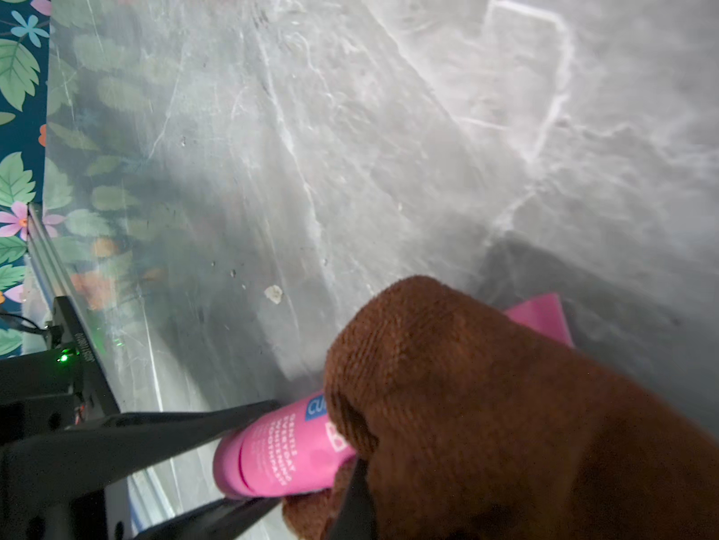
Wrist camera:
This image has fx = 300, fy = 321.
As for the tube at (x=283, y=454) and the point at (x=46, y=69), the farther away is the point at (x=46, y=69).
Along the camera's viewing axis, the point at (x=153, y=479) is 26 cm out.
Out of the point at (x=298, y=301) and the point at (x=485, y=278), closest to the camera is the point at (x=485, y=278).
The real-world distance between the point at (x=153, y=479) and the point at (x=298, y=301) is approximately 23 cm.
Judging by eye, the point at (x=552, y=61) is 7 cm from the camera.
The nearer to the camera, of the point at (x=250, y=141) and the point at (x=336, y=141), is the point at (x=336, y=141).
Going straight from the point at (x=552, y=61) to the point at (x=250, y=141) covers 13 cm.
